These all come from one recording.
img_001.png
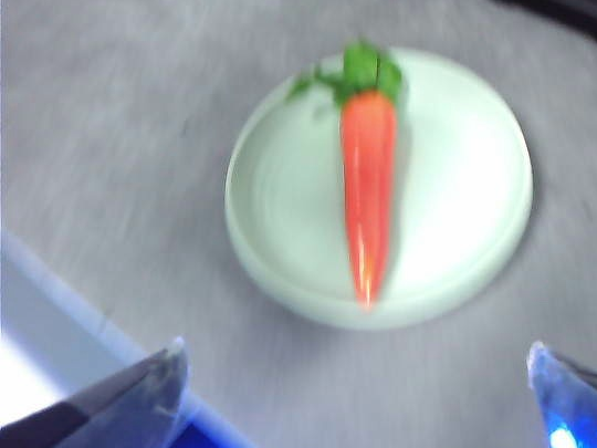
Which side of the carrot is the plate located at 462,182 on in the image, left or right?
right

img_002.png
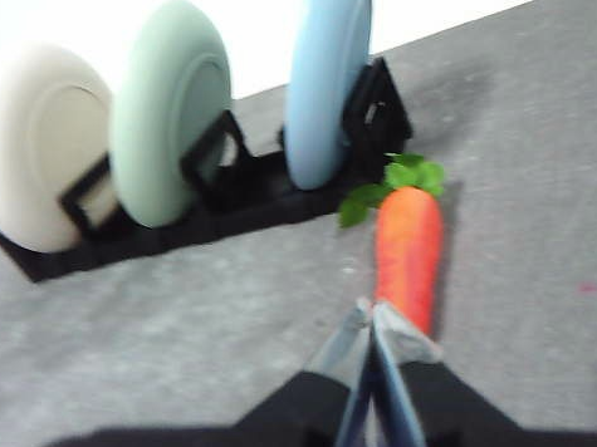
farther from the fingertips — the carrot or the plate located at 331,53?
plate

